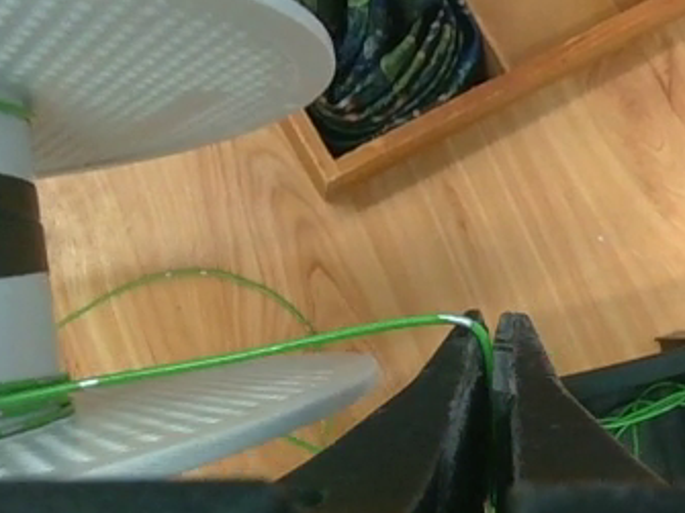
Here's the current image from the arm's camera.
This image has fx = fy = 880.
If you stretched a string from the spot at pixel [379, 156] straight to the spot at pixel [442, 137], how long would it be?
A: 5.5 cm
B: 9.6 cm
A: 5.5 cm

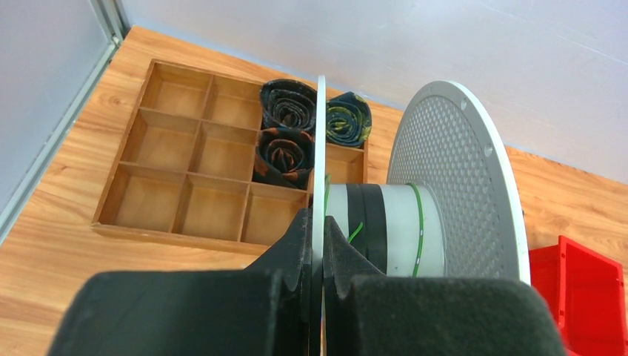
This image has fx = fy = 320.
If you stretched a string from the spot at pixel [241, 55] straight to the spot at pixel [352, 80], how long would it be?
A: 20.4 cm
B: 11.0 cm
A: 20.4 cm

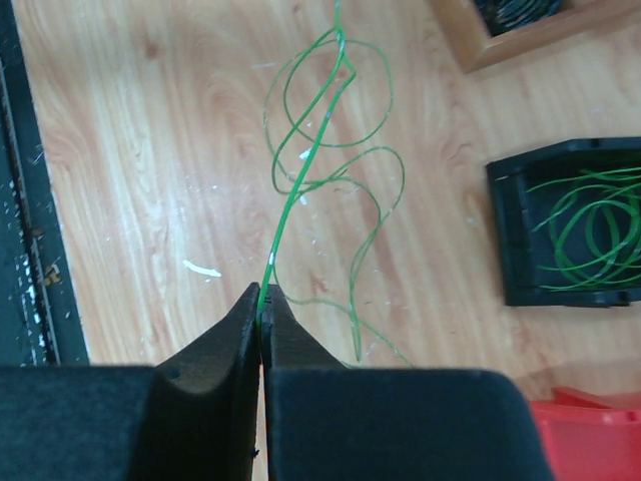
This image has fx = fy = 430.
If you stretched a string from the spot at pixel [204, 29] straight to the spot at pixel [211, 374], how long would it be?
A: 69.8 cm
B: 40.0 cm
B: 40.0 cm

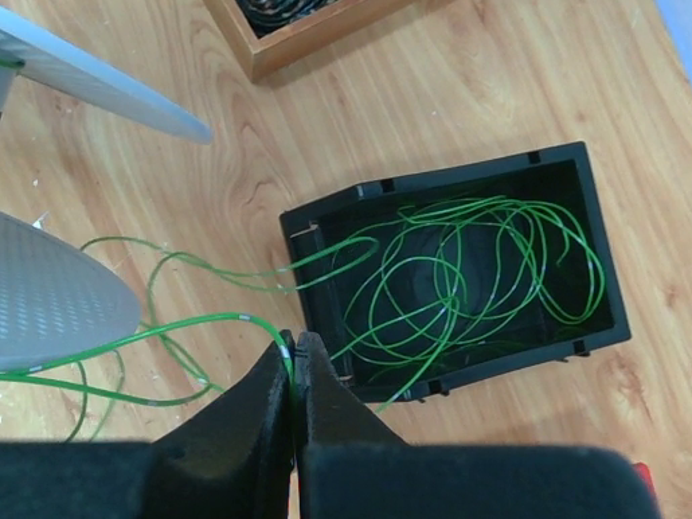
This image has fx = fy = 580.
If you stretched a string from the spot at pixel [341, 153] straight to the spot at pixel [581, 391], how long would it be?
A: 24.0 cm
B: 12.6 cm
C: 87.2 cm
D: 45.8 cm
A: 24.0 cm

